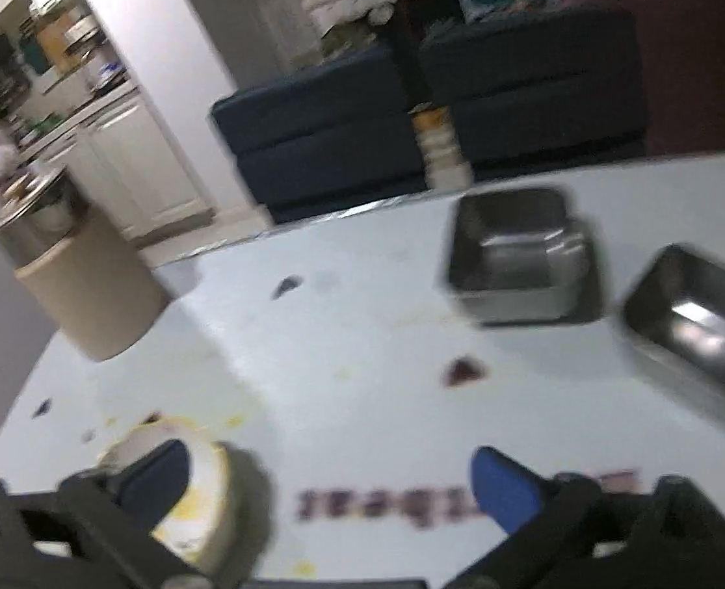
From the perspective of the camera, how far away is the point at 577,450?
267 millimetres

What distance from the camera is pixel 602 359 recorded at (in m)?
0.306

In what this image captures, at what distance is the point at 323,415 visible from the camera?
0.356 meters

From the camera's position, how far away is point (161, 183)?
235.1 cm

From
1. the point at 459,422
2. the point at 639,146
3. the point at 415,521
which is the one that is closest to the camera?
the point at 415,521

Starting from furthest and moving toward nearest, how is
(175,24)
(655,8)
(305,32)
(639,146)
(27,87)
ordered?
(27,87)
(305,32)
(175,24)
(655,8)
(639,146)

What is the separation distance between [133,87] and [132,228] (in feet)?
2.909

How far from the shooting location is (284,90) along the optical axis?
0.824 m

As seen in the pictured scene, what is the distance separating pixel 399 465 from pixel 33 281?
43.1 centimetres

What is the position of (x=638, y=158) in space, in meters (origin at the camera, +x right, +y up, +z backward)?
(0.523, 0.268, -0.790)

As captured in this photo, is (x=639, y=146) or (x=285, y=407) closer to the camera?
(x=285, y=407)

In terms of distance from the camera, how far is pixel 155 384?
45.7cm

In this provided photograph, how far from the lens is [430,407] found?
0.330 meters

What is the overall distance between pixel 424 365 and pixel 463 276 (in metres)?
0.079

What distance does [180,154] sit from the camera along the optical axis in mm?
2212

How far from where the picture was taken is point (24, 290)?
953mm

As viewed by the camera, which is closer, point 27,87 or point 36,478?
point 36,478

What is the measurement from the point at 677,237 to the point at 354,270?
0.308 m

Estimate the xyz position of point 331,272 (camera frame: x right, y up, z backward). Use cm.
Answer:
(-3.1, 2.2, -48.7)

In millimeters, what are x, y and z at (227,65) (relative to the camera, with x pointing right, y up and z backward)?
(-566, 1007, -1890)

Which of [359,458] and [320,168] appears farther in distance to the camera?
[320,168]

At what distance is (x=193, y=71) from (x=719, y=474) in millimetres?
2205

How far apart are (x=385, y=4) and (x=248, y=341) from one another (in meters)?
1.748
